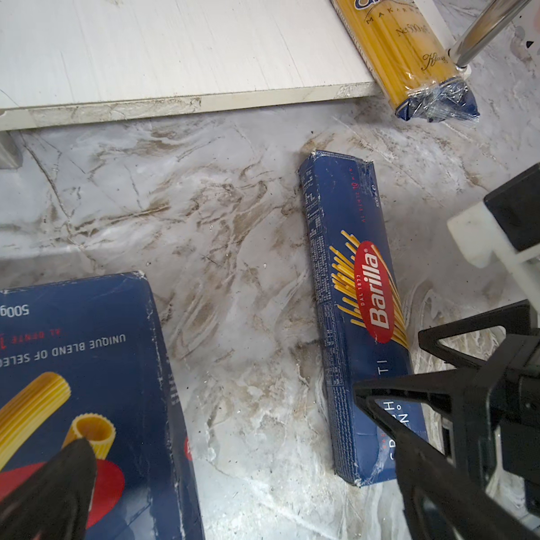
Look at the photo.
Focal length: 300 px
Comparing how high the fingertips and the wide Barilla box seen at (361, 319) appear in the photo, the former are lower.
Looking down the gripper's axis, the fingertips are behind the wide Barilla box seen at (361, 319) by 144 mm.
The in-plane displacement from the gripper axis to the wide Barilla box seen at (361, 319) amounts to 93 mm right and 51 mm down.
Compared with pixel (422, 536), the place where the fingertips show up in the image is higher.
